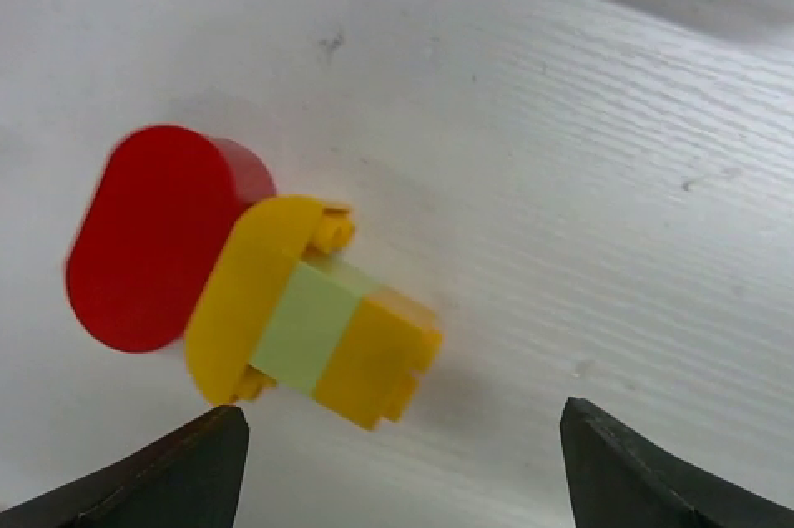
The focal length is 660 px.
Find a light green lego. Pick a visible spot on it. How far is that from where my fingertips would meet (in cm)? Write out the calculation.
Where the fingertips would meet: pixel (402, 416), depth ≈ 14.9 cm
Light green lego: pixel (324, 293), depth ≈ 16.9 cm
Forward = object depth − fingertip depth = 16.9 − 14.9 = 2.0 cm
Right of the fingertips ≈ -2.1 cm
Down from the fingertips ≈ -2.9 cm
Straight-line distance = √(forward² + right² + down²) = √(2.0² + (-2.1)² + (-2.9)²) = 4.1 cm
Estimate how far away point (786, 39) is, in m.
0.176
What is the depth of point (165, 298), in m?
0.174
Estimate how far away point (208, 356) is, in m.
0.176
